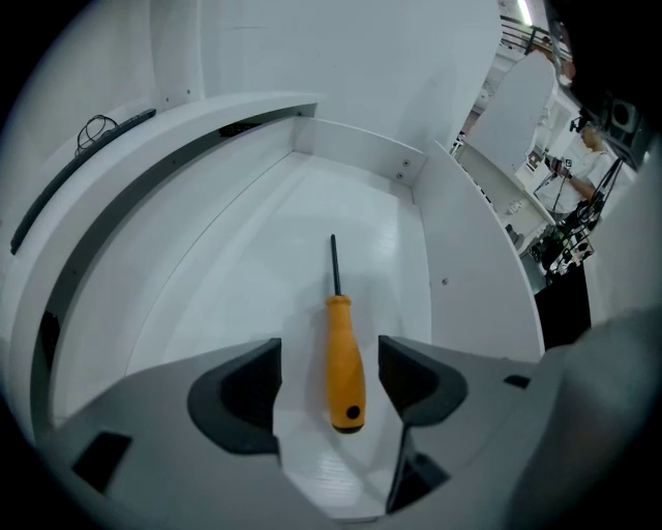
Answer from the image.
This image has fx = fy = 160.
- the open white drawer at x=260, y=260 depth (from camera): 14.1 centimeters
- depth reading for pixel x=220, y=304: 11.3 centimeters
